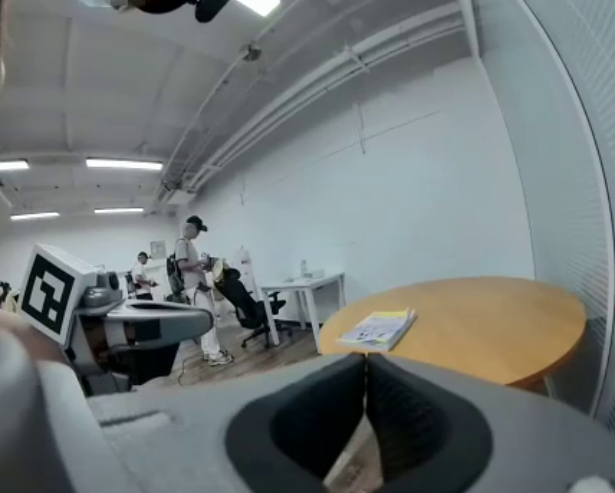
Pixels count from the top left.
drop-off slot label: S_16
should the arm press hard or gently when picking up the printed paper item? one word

Gently

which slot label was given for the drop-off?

S_16

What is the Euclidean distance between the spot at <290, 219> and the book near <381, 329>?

roughly 2.60 m

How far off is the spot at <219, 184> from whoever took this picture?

roughly 4.76 m

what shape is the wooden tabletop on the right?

rounded, like an oval

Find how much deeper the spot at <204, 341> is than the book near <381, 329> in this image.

roughly 1.86 m

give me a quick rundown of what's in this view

It's an indoor room with white walls, ceiling strip lights and exposed pipes overhead. Black gripper fingers are in the foreground, with a device carrying a black-and-white marker on the left. People are standing further back on the left.

